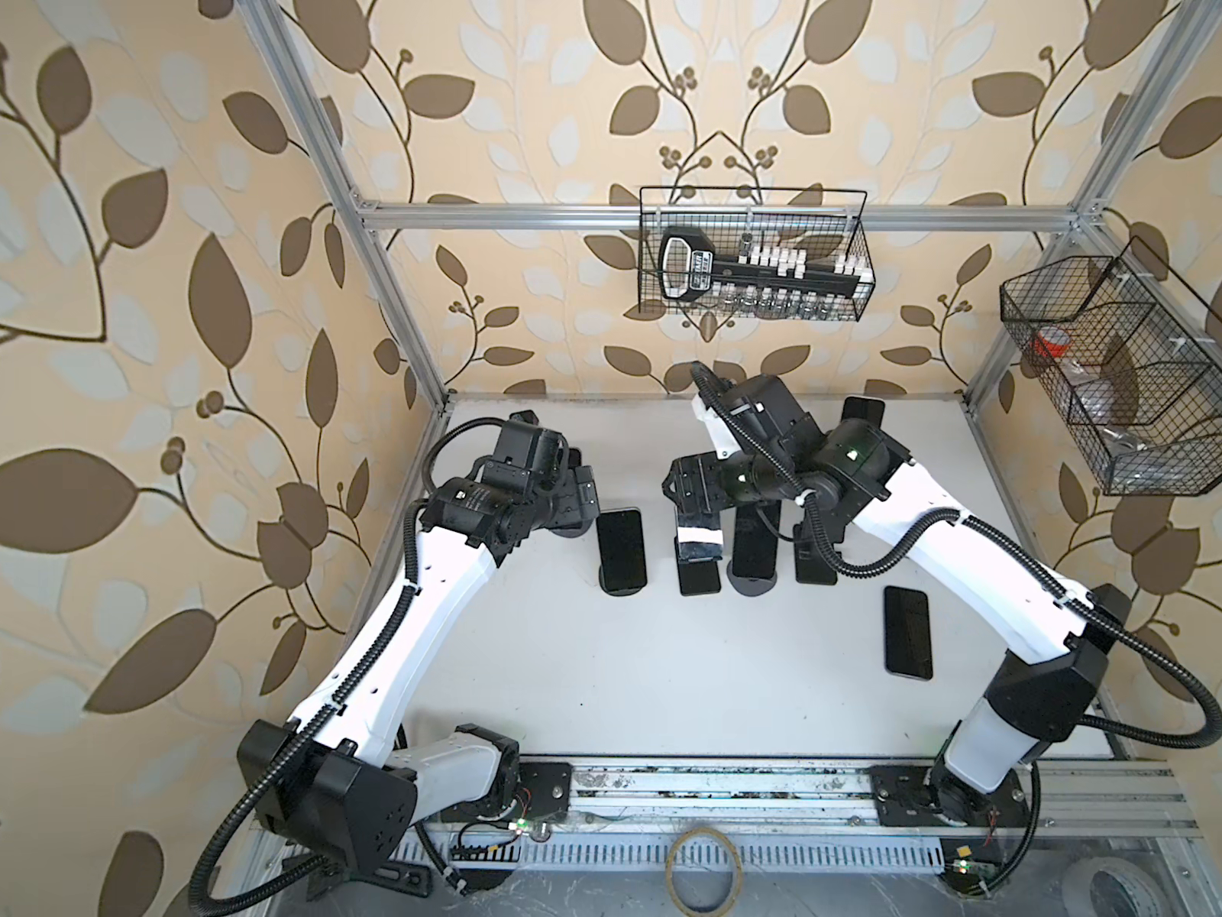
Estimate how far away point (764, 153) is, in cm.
87.8
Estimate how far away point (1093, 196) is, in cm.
89.1
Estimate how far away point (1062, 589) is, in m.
0.429
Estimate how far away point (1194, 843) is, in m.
0.721
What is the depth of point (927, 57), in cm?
77.7
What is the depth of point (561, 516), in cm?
69.0
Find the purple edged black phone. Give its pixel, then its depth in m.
(906, 640), 0.883 m
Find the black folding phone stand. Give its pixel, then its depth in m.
(811, 567), 0.958 m
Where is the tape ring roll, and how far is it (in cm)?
(735, 860), 70.3 cm
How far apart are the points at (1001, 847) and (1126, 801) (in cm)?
19.6
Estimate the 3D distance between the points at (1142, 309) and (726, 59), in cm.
67.5
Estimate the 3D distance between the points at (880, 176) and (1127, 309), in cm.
40.5
